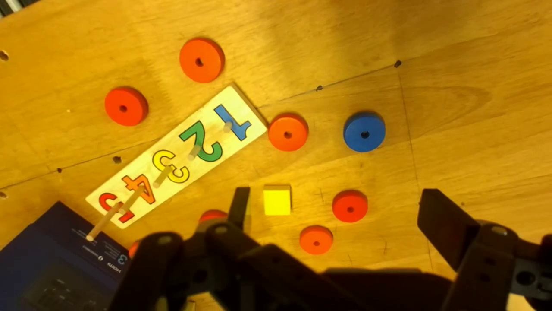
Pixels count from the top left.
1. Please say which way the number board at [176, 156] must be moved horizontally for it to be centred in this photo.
right
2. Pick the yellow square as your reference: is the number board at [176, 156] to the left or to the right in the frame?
left
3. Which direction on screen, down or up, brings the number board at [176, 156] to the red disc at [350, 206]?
down
